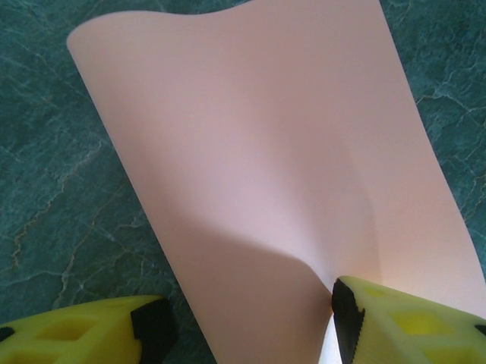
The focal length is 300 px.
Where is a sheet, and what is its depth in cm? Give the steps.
Position in the image: (258, 152)
Opposite edges: (150, 221), (420, 117)
Size in pixels = √((420 - 150)² + (221 - 117)²) = 289 px
Actual size ≈ 9.0 cm
Distance = focal length × actual size / size in pixels = 300 × 9.0 / 289 = 9.3 cm
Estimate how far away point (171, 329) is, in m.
0.090
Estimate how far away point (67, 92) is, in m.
0.082
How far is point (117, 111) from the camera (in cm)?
8.2
